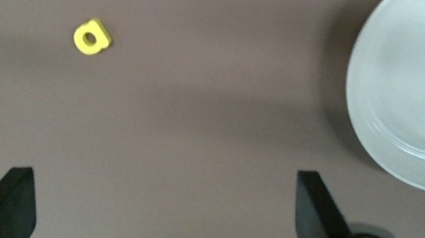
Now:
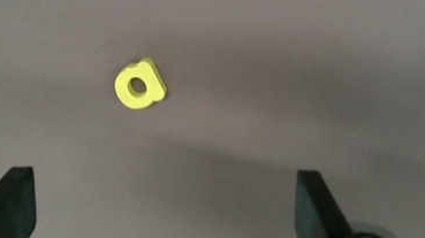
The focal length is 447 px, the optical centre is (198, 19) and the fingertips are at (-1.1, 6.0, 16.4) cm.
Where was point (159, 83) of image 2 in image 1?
[105, 35]
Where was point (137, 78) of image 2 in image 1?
[89, 33]
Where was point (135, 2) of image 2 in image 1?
out of view
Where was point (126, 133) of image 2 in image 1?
[86, 72]
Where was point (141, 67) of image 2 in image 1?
[90, 24]
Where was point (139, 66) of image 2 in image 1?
[90, 24]
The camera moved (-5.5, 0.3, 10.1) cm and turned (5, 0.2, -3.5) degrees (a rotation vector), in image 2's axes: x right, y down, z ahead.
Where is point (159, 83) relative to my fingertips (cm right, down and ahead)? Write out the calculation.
In image 1: (105, 35)
Lens distortion: small
Without the rotation = (105, 35) rotated by (-5, -0.2, 3.5) degrees = (101, 68)
Disparity in x = 101 - 159 = -58 px
Pixels from centre = 101 - 198 = -97 px
Depth = (focal length * move right - pixels from centre * move ahead) / disparity = (447 * (-5.5) - (-97) * 10.1) / (-58) = (-2458.5 - (-979.7)) / (-58) = -1478.8 / (-58) = 25.5 cm
Right of the camera = (x - centre x) * depth / focal length = (159 - 198) * 25.5 / 447 = -2.2 cm
Down from the camera = (y - centre y) * depth / focal length = (83 - 19) * 25.5 / 447 = 3.7 cm
From the fingertips = (right, down, depth) - fingertips = (-2.2, 3.7, 25.5) - (-1.1, 6.0, 16.4) = (-1.1, -2.3, 9.1) cm
Is that point where the fingertips would close? no
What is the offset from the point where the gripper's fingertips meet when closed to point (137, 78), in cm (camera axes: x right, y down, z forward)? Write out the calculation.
In image 1: (89, 33)
Lens distortion: small
Without the rotation = (89, 33) rotated by (-5, -0.2, 3.5) degrees = (85, 65)
Disparity in x = 85 - 137 = -52 px
Pixels from centre = 85 - 198 = -113 px
Depth = (focal length * move right - pixels from centre * move ahead) / disparity = (447 * (-5.5) - (-113) * 10.1) / (-52) = (-2458.5 - (-1141.3)) / (-52) = -1317.2 / (-52) = 25.3 cm
Right of the camera = (x - centre x) * depth / focal length = (137 - 198) * 25.3 / 447 = -3.5 cm
Down from the camera = (y - centre y) * depth / focal length = (78 - 19) * 25.3 / 447 = 3.3 cm
From the fingertips = (right, down, depth) - fingertips = (-3.5, 3.3, 25.3) - (-1.1, 6.0, 16.4) = (-2.4, -2.7, 8.9) cm
Is that point where the fingertips would close? no
